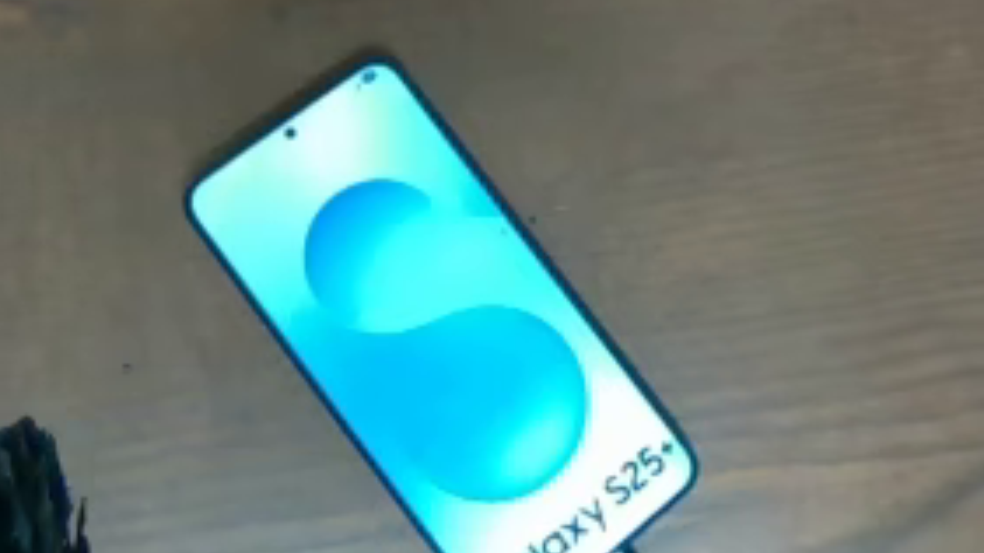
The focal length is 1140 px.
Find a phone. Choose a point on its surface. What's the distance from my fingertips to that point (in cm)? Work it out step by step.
Where the fingertips would meet: pixel (541, 529), depth ≈ 9.5 cm
Phone: pixel (492, 404), depth ≈ 32.0 cm
Forward = object depth - fingertip depth = 32.0 - 9.5 = 22.5 cm
Right of the fingertips ≈ -1.6 cm
Down from the fingertips ≈ 4.4 cm
Total distance = √(forward² + right² + down²) = √(22.5² + (-1.6)² + 4.4²) = 23.0 cm
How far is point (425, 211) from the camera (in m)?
0.330
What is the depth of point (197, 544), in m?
0.312
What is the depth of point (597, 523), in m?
0.321
